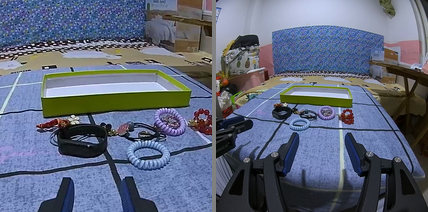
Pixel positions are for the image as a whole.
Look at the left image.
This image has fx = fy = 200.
Tell me if the spot at pixel (196, 95) is farther away than the flower located at (74, 119). Yes or no?
yes

Tell me if the open green box located at (116, 100) is farther away than the spot at pixel (113, 73). Yes or no?
no

Tell me if the spot at pixel (82, 121) is farther away than the patterned headboard located at (53, 1). Yes or no?
no

Tell me if the spot at pixel (73, 24) is farther away than the spot at pixel (0, 60). Yes or no?
yes

Tell me if the spot at pixel (97, 162) is farther away than the spot at pixel (127, 22). Yes or no?
no

How far is it from the flower located at (74, 119) over to the patterned headboard located at (53, 1)? In inches, please.
about 56.4 in

